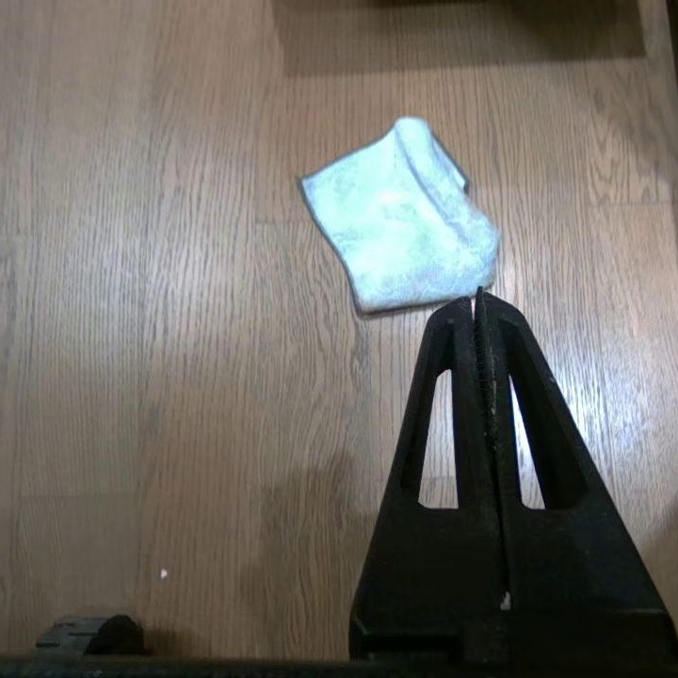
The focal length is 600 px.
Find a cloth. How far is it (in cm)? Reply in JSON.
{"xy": [412, 238], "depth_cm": 65.8}
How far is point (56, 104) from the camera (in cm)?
72.4
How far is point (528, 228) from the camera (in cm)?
68.2
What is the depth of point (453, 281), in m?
0.645
